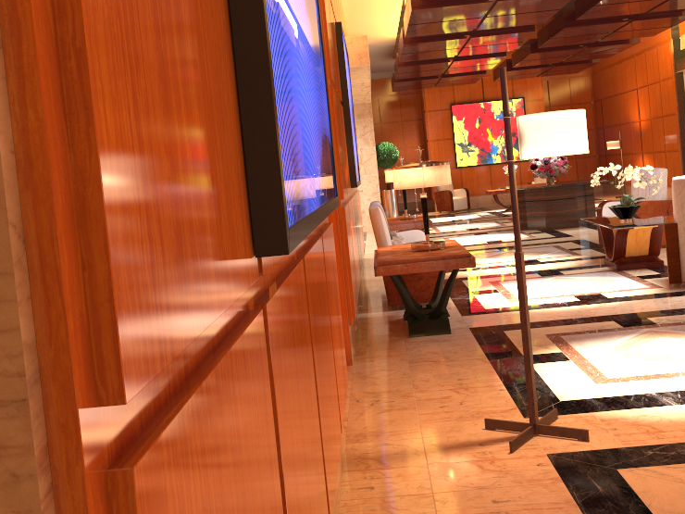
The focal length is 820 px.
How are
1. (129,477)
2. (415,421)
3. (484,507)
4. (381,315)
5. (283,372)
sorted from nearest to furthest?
1. (129,477)
2. (283,372)
3. (484,507)
4. (415,421)
5. (381,315)

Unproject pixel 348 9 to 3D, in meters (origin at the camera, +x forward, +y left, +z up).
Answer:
(14.42, -0.11, 4.41)

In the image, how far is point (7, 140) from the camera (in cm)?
58

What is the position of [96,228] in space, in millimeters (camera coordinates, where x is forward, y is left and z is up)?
(637, 190, 22)

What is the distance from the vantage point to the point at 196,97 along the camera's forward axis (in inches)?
39.7

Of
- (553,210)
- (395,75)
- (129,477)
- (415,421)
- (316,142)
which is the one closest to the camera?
(129,477)

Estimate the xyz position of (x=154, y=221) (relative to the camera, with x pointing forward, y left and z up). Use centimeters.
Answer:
(77, 18, 3)

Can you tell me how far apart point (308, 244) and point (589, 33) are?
12.8 metres

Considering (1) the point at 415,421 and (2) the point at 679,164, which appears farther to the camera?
(2) the point at 679,164

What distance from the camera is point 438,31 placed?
1232 cm

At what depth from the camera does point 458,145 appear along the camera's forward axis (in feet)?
72.3

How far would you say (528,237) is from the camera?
1278 centimetres

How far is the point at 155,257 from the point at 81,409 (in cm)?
19

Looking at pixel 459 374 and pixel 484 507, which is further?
pixel 459 374

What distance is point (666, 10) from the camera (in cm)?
1238

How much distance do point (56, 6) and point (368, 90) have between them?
1443 centimetres

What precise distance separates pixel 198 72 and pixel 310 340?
4.14ft

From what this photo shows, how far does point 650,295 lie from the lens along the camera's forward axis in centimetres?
685

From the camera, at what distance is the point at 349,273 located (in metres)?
5.47

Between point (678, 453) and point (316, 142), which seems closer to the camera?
point (316, 142)

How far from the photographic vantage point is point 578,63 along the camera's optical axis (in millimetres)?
18832

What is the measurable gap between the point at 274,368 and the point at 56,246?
0.91 m

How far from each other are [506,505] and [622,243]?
19.3 ft
